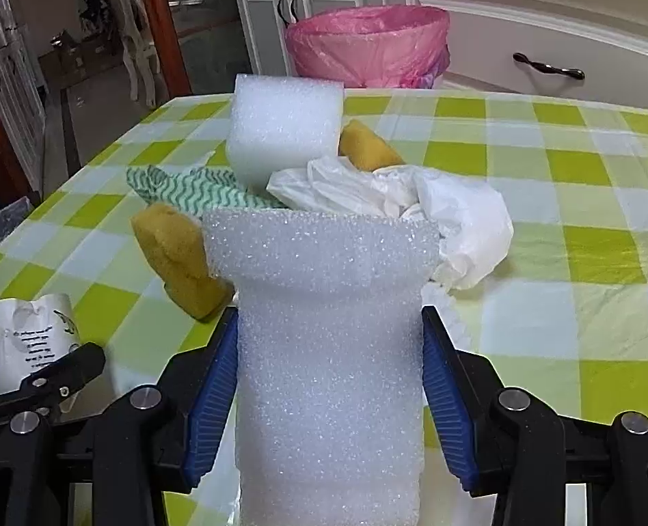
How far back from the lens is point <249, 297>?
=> 0.120 m.
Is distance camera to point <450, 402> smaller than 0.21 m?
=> Yep.
